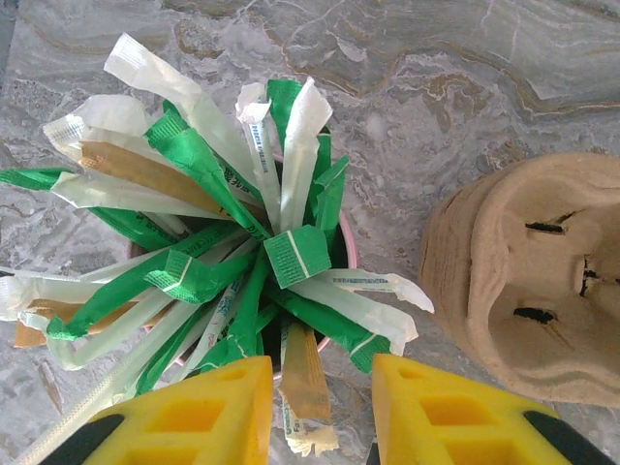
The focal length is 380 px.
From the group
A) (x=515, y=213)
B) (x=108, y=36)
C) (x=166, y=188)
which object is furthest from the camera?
(x=108, y=36)

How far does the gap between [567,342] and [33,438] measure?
0.429 m

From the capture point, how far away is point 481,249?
0.160 meters

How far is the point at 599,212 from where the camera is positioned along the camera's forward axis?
7.00 inches

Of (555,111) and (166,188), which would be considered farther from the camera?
(555,111)

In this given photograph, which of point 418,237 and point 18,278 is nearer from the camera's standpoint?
point 18,278

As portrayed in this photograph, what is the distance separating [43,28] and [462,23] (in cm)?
39.4

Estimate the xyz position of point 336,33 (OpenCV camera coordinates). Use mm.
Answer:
(19, -174, 330)

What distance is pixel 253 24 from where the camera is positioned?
340 millimetres

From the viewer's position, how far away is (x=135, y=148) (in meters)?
0.135

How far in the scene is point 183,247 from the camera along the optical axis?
0.161m

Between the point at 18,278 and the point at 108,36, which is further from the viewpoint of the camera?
the point at 108,36

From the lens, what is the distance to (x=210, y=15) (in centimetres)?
34.6

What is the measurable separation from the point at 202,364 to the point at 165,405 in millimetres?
47

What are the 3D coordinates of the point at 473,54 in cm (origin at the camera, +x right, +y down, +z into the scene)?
(13.2, -14.8, 31.4)

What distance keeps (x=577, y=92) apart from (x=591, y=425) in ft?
0.850

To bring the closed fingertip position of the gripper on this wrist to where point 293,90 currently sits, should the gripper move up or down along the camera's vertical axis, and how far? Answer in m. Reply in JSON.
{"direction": "up", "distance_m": 0.080}

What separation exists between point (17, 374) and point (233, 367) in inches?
15.06

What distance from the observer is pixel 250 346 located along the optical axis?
0.396 feet

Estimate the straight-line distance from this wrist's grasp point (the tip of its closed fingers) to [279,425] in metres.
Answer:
0.256

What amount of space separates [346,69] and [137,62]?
0.237 meters

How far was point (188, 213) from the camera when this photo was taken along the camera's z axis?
6.63 inches

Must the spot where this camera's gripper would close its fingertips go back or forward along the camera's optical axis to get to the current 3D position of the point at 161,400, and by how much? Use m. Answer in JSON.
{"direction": "back", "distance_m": 0.024}

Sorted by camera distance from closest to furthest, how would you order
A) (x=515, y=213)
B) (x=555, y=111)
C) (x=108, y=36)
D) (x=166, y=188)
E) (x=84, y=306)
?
(x=84, y=306), (x=166, y=188), (x=515, y=213), (x=555, y=111), (x=108, y=36)

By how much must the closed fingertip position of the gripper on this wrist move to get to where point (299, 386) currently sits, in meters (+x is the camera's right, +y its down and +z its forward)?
(-0.005, 0.007, 0.012)

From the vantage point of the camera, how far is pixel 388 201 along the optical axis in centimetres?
31.5

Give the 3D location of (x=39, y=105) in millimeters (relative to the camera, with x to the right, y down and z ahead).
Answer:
(-266, -123, 362)
